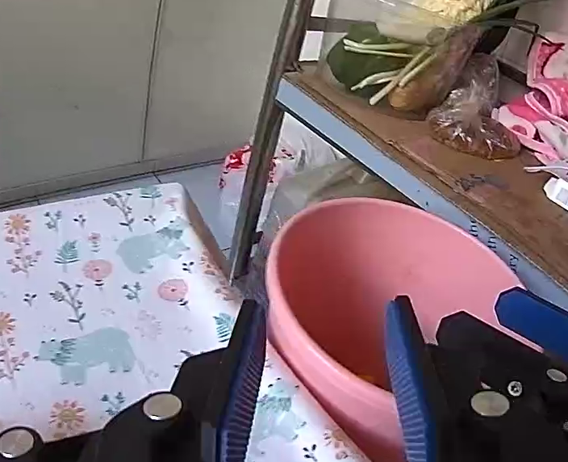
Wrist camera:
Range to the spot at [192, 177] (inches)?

52 inches.

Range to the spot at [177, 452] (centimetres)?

8 centimetres.

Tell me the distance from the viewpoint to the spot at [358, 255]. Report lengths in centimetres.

47 centimetres.

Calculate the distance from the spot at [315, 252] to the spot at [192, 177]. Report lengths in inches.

37 inches.

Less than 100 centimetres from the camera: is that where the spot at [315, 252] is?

Yes.

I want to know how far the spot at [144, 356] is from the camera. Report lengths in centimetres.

32 centimetres.

